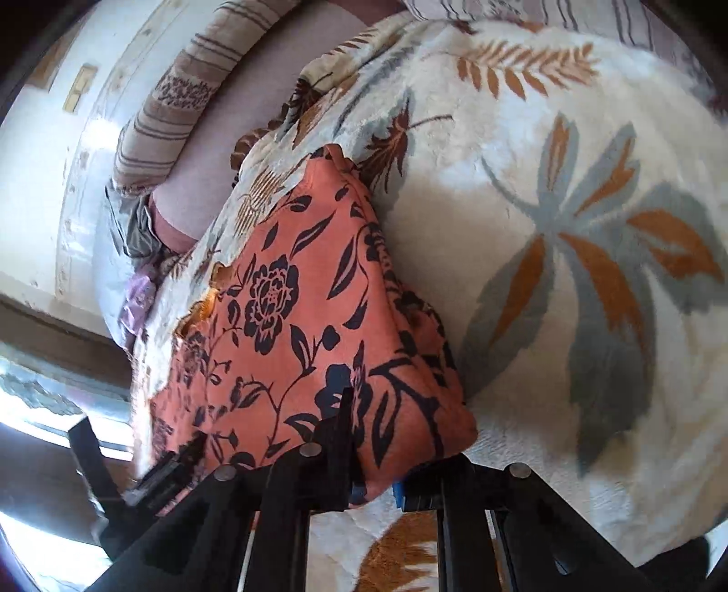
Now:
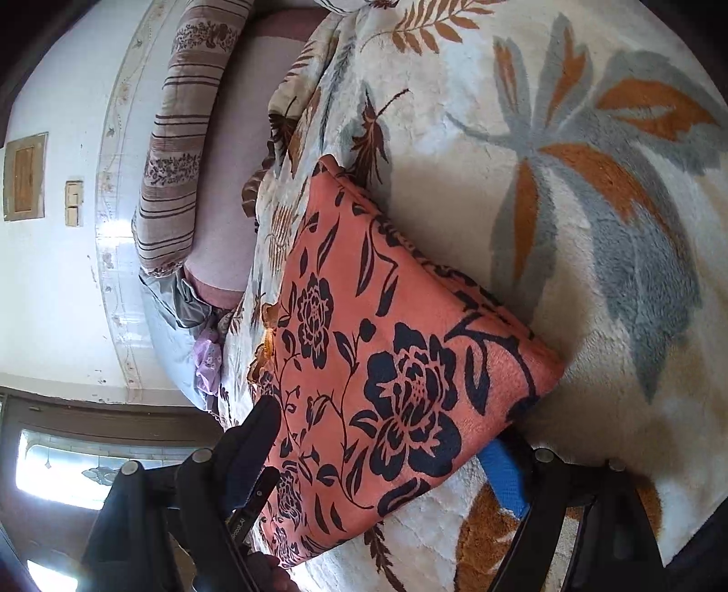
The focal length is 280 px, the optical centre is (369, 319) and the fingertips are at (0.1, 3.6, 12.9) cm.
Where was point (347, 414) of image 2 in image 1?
[286, 411]
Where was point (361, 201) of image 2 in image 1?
[363, 204]
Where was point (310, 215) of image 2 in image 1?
[298, 195]
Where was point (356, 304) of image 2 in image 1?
[325, 306]
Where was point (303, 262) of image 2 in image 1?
[270, 236]
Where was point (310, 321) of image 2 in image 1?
[264, 301]
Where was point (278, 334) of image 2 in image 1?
[225, 301]
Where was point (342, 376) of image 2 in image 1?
[289, 373]
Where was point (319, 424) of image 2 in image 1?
[246, 409]
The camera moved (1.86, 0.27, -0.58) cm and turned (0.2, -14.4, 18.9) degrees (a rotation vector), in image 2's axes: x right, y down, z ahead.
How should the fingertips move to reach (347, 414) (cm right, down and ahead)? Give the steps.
In image 1: (286, 411)
Lens distortion: too large to triangulate
Depth ≈ 15.6 cm
Right of the camera ≈ -1.3 cm
Down from the camera ≈ 5.5 cm
From the fingertips = (right, down, depth) − fingertips = (-1.3, 5.5, 15.6) − (0.1, 3.6, 12.9) = (-1.4, 1.9, 2.7) cm
Would the fingertips close on that exact spot? no
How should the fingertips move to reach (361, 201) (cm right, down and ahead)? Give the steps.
In image 1: (363, 204)
Lens distortion: too large to triangulate
Depth ≈ 16.2 cm
Right of the camera ≈ -0.5 cm
Down from the camera ≈ -7.3 cm
From the fingertips = (right, down, depth) − fingertips = (-0.5, -7.3, 16.2) − (0.1, 3.6, 12.9) = (-0.6, -10.9, 3.3) cm
Would the fingertips close on that exact spot? no
